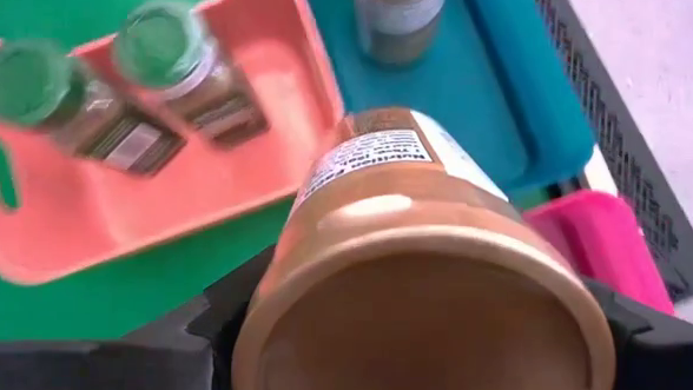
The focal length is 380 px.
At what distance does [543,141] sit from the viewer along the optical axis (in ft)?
0.810

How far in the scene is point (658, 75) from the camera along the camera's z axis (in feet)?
3.630

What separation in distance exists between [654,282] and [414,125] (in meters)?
0.188

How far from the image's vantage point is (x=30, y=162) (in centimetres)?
25.0

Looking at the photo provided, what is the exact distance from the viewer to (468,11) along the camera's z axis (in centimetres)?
28.7

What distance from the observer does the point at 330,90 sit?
20.3 cm

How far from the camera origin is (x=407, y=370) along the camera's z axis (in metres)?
0.064

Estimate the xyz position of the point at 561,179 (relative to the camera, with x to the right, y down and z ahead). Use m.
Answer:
(0.120, -0.009, 0.208)

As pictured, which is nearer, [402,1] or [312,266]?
[312,266]

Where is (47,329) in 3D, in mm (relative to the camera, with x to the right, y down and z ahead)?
(-219, 98, 285)

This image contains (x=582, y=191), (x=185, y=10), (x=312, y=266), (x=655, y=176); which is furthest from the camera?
(x=655, y=176)

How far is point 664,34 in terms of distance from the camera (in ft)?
3.684

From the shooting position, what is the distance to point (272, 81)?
0.291m

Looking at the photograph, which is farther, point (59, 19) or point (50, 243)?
point (59, 19)

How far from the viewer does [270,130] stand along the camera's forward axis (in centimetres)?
28.4

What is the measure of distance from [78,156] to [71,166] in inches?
2.95

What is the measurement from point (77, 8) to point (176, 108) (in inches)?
7.87

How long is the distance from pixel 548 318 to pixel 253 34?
282 millimetres

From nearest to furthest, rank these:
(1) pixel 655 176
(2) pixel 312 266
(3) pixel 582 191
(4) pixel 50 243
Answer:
(2) pixel 312 266, (3) pixel 582 191, (4) pixel 50 243, (1) pixel 655 176

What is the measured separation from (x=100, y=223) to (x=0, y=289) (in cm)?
9.5

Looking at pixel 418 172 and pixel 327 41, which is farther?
pixel 327 41

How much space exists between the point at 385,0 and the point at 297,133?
11.4 cm

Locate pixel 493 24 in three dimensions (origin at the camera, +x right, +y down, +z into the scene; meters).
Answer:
(0.105, -0.122, 0.268)
